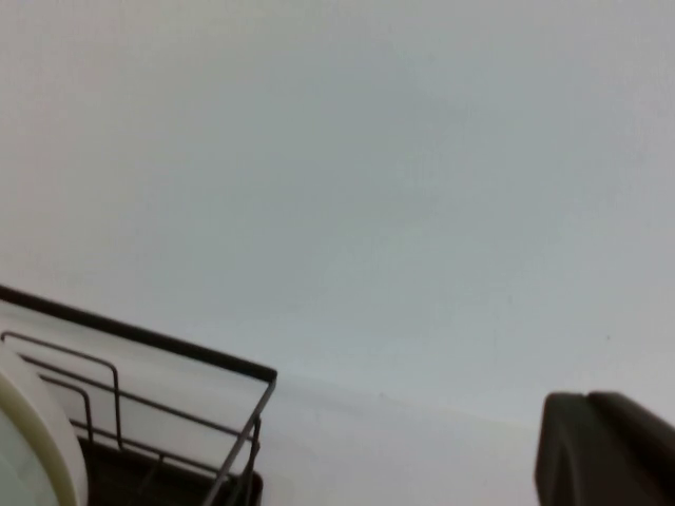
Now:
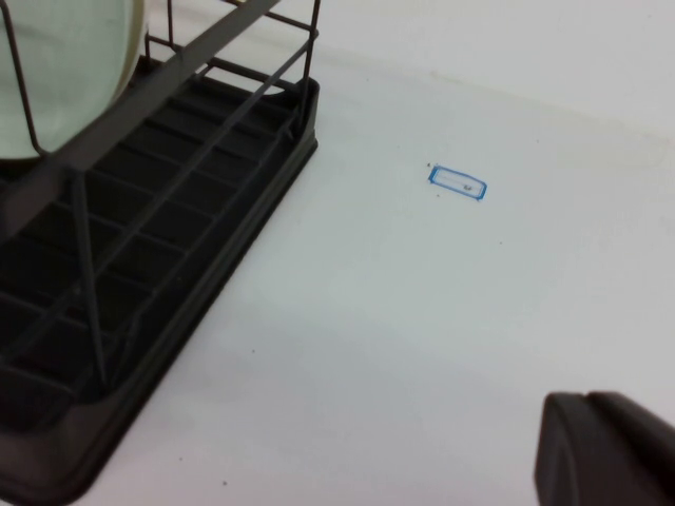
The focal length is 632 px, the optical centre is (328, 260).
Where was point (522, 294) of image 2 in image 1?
out of view
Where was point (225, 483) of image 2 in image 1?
out of view
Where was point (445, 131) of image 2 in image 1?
[393, 487]
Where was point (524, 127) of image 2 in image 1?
[470, 471]
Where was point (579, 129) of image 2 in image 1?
[524, 468]
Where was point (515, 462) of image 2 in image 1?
out of view
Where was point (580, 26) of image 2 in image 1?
[515, 368]
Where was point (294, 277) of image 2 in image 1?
out of view
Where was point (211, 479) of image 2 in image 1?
out of view
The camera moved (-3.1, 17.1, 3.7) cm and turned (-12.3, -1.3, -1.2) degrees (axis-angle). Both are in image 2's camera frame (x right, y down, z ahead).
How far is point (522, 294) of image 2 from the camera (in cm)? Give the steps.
In image 1: out of view, so can't triangulate
Depth by eye ≈ 38.0 cm
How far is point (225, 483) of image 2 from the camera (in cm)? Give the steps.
In image 1: out of view, so can't triangulate
Depth by eye ≈ 27.6 cm
